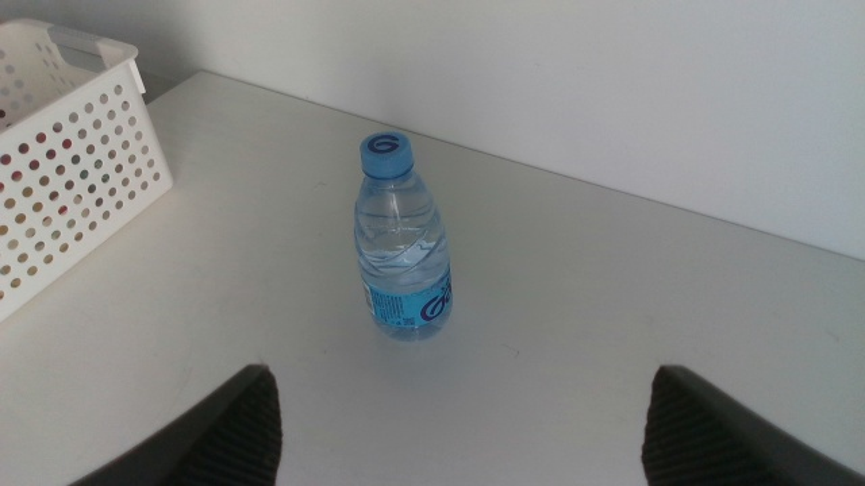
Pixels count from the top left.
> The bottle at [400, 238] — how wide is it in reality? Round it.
6 cm
